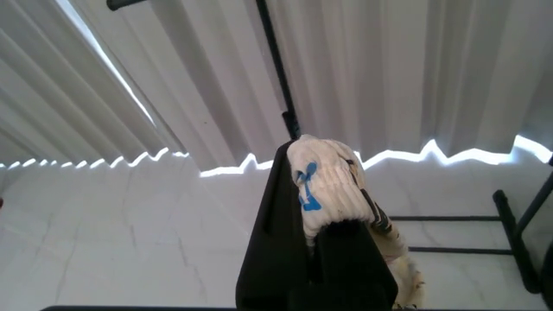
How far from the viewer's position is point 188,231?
1.526m

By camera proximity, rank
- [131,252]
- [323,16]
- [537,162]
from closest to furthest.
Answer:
[323,16]
[537,162]
[131,252]

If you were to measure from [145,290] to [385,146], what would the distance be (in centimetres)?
139.6

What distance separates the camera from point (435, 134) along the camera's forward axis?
4.453ft

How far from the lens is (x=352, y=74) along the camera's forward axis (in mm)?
1200

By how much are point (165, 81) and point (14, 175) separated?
1.818 meters

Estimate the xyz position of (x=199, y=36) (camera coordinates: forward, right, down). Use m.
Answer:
(1.190, -0.319, -0.510)

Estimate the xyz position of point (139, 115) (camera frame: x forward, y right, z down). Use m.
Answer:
(1.755, -0.844, -0.259)

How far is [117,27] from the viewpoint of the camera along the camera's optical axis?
1.231 metres

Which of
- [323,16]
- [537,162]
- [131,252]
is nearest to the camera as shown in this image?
[323,16]

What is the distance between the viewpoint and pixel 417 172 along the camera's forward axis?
137.7cm

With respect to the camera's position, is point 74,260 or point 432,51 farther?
point 74,260

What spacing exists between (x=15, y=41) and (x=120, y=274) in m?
1.310

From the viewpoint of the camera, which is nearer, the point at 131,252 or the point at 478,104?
the point at 478,104

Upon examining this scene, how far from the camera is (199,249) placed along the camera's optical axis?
56.84 inches

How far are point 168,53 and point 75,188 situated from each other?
4.373 feet

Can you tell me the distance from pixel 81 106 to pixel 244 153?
104.4 centimetres

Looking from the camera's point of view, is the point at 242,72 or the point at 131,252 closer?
the point at 242,72

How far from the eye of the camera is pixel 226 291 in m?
1.260

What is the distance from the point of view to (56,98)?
5.481ft

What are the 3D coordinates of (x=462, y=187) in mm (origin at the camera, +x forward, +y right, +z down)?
(1269, 855, 138)

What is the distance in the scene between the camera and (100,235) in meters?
1.638

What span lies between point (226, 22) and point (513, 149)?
1.404 meters
